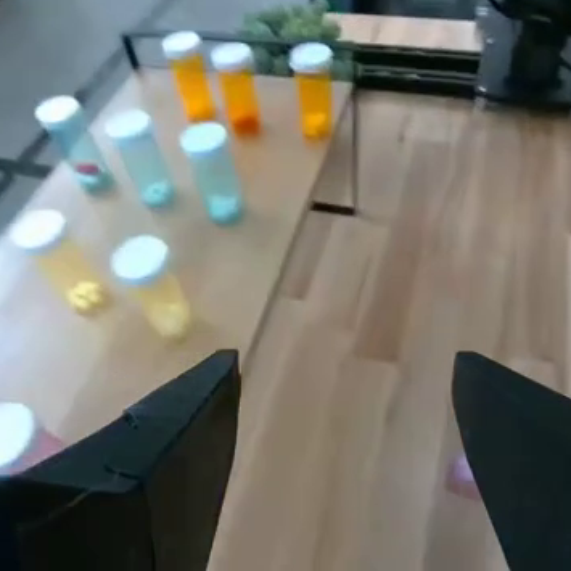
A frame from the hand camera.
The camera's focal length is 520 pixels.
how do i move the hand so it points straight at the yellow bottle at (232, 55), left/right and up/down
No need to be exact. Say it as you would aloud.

six centimetres to the left, eight centimetres up

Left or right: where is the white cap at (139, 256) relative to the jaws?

left

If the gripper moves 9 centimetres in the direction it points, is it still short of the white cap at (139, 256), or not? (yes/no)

yes

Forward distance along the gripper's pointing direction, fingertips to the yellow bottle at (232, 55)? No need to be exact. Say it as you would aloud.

twenty-eight centimetres

